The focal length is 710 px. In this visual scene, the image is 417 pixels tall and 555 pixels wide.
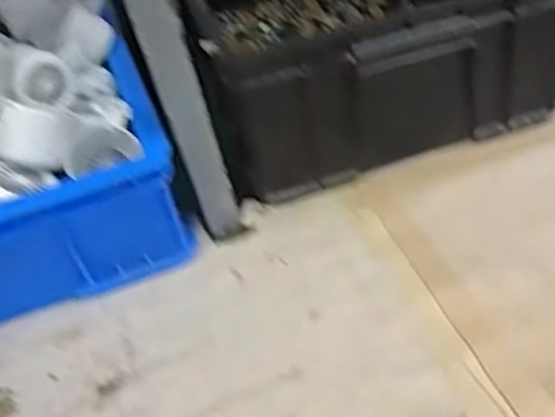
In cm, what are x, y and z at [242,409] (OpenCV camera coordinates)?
(-2.3, 14.8, 53.7)

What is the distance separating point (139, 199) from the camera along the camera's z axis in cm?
61.2

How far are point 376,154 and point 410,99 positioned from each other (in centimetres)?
6.7

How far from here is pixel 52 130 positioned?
2.025 feet

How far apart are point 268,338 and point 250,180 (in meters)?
0.18

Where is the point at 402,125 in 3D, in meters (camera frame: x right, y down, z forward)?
(0.122, -0.081, 0.683)

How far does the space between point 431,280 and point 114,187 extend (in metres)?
0.27

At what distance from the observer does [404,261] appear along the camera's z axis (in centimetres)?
61.1

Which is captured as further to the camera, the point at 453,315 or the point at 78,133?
the point at 78,133

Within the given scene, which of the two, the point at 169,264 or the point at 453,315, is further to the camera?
the point at 169,264

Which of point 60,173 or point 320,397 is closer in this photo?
point 320,397

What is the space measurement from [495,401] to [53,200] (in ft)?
1.21

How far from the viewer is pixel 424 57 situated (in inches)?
25.13

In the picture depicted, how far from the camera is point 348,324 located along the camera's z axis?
22.63 inches

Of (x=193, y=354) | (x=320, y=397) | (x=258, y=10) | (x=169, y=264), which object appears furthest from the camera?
(x=258, y=10)

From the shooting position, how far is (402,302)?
579 millimetres

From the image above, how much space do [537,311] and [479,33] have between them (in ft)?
0.87

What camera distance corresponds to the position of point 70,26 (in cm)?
70.4

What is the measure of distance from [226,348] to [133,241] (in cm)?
13.0

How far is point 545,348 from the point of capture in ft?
1.70

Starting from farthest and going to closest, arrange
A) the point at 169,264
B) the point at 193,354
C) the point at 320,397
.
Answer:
the point at 169,264 > the point at 193,354 > the point at 320,397

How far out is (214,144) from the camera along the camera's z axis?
635 millimetres

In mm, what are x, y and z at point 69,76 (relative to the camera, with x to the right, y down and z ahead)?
(-179, -117, 677)
